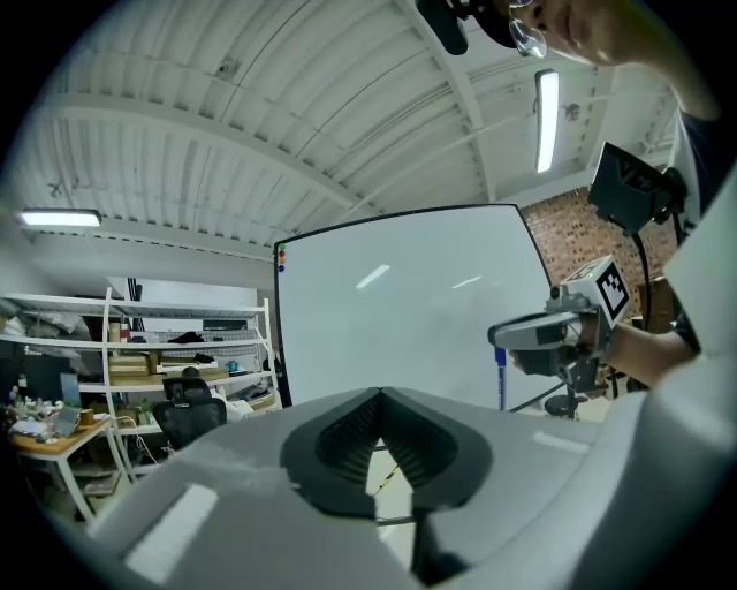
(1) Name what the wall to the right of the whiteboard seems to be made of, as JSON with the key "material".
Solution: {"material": "brick"}
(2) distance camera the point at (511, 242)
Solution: around 61.7 cm
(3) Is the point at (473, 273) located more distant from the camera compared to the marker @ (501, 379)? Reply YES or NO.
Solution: YES
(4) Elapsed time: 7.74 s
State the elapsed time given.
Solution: 7.74 s
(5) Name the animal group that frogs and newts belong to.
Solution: amphibians
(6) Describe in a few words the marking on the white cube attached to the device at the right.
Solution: a black-and-white square fiducial code
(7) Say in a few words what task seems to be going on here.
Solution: writing on or marking a whiteboard
